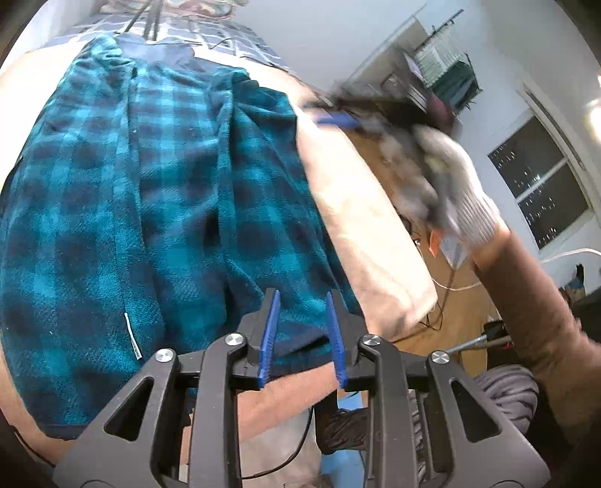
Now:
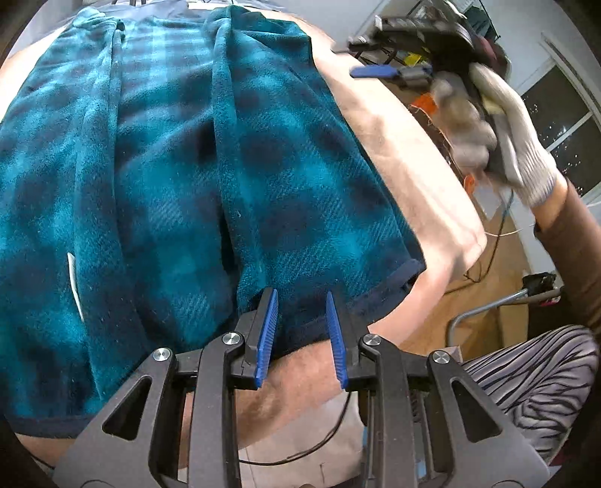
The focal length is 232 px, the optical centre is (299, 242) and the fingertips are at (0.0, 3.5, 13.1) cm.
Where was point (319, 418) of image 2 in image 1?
[282, 442]
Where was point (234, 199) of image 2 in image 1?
[236, 272]
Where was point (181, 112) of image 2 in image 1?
[190, 195]
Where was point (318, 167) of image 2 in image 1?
[290, 256]
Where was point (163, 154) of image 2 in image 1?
[180, 241]
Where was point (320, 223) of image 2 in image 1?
[292, 294]
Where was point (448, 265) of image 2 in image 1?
[393, 323]
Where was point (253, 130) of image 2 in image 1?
[246, 221]
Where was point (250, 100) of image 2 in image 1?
[244, 192]
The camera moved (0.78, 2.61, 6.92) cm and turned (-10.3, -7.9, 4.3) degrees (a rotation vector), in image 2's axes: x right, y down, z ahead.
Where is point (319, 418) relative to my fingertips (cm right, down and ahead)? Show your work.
Match in image 1: (282, 442)
Lens distortion: too large to triangulate
Estimated depth ≈ 25.1 cm
Right of the camera ≈ 2.7 cm
Down from the camera ≈ 24.4 cm
From the fingertips = (right, down, depth) - fingertips = (2.7, 24.4, 25.1) - (0.0, 3.5, 13.1) = (2.7, 20.9, 12.0) cm
If I closed now, would that point be between the fingertips? no
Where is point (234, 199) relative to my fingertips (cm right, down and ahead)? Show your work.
Match in image 1: (236, 272)
Lens distortion: too large to triangulate
Estimated depth ≈ 12.0 cm
Right of the camera ≈ -3.5 cm
Down from the camera ≈ -2.3 cm
From the fingertips = (right, down, depth) - fingertips = (-3.5, -2.3, 12.0) - (0.0, 3.5, 13.1) = (-3.5, -5.8, -1.1) cm
If I closed now, would that point be between the fingertips? no
